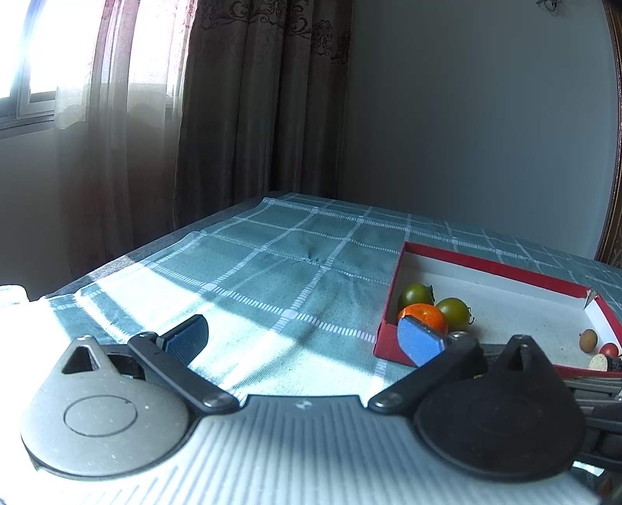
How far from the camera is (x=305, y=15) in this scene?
2.571ft

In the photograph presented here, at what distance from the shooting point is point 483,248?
465mm

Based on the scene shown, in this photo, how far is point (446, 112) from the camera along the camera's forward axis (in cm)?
100.9

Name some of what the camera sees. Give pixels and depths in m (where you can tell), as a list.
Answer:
- tray [494,268]: 0.319 m
- green checked cloth [272,272]: 0.325 m
- mandarin [425,315]

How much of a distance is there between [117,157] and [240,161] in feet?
1.229

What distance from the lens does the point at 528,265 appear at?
1.337ft

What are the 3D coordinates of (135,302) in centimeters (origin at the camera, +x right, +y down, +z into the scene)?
(-16.2, 5.3, 24.3)

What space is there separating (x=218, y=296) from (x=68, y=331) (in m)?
0.151

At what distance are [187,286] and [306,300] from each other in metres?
0.123

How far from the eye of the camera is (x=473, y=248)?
1.509ft

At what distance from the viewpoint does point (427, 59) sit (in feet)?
3.185

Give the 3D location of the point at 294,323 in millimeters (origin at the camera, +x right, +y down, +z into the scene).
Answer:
(-8, 66, 245)

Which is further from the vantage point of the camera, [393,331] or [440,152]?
[440,152]

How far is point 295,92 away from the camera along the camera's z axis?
0.909 metres

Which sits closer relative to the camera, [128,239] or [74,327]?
[74,327]

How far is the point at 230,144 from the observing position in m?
0.812

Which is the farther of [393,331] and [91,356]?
[393,331]

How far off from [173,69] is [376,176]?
0.957m
